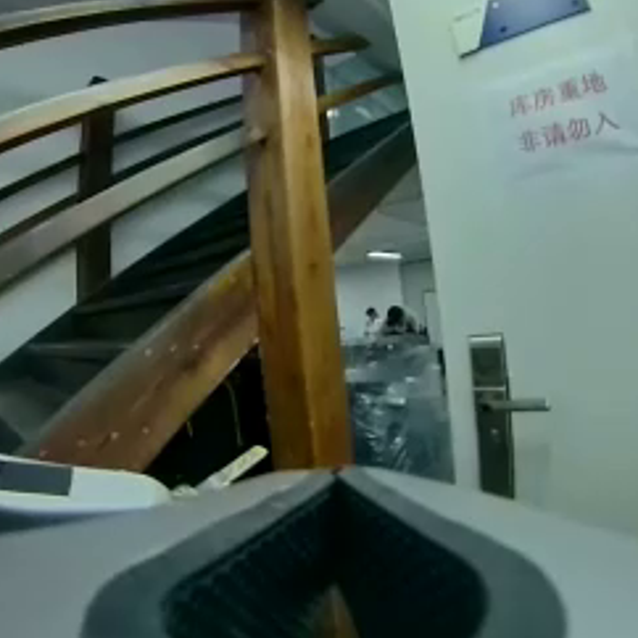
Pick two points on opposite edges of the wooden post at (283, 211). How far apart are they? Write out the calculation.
Actual size ≈ 18.3 cm
Opposite edges: (252, 214), (325, 207)
Size in the image = sqrt((325 - 252)^2 + (214 - 207)^2) = 73 px
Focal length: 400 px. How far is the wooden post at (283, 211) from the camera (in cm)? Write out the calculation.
Depth = focal length * actual size / size in the image = 400 * 18.3 / 73 = 100.3 cm
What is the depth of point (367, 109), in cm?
287.6
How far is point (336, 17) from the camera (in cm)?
137.2
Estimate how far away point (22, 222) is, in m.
1.546
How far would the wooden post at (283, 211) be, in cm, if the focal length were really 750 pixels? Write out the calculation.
Depth = focal length * actual size / size in the image = 750 * 18.3 / 73 = 188.0 cm
